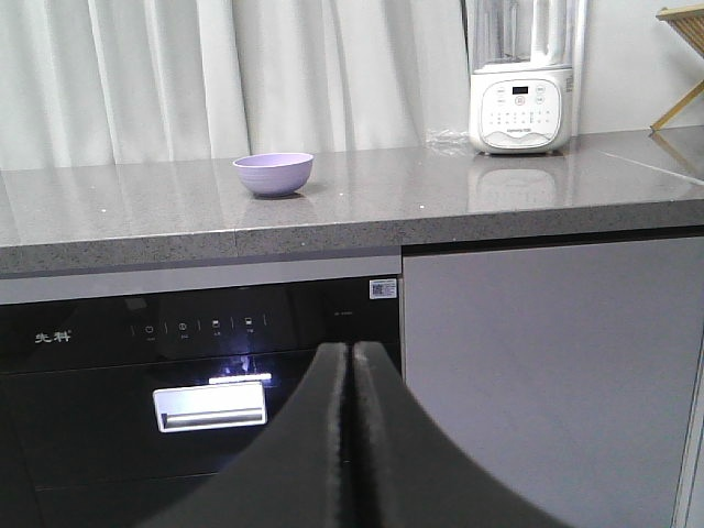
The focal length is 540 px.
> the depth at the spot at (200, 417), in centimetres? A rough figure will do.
Estimated at 85 centimetres.
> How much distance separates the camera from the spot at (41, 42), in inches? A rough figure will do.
49 inches, roughly.
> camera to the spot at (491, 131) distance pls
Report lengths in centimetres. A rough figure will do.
It's 110 centimetres away.
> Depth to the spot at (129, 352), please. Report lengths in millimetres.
It's about 802 millimetres away.
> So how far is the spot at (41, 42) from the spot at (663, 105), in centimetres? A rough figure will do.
I'd say 147 centimetres.
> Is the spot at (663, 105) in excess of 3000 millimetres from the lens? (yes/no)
No.
